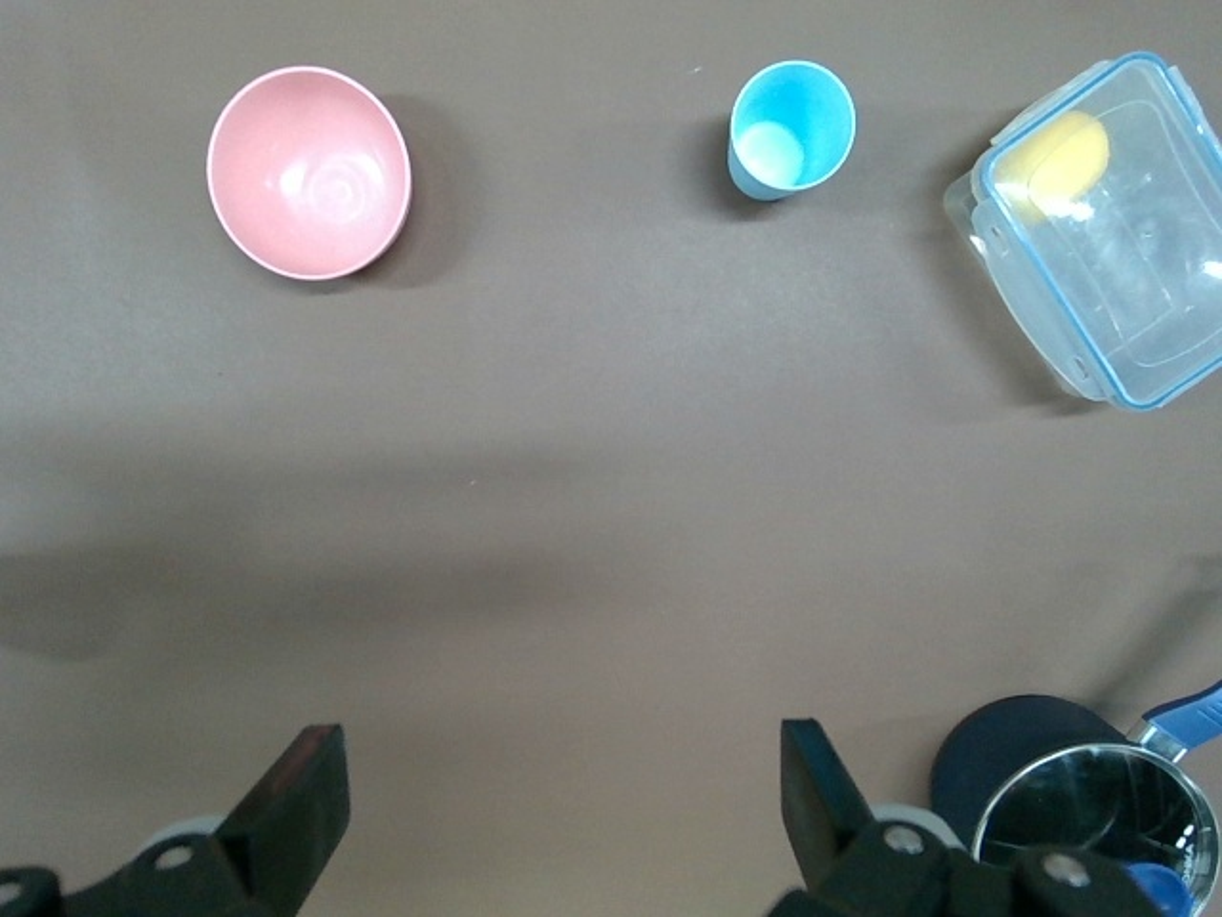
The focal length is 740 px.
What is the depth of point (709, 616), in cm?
57.7
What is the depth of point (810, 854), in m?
0.125
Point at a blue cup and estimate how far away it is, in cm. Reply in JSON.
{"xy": [795, 115], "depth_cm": 50.1}
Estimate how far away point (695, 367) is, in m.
0.552
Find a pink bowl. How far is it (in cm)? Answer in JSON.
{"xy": [308, 153], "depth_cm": 51.8}
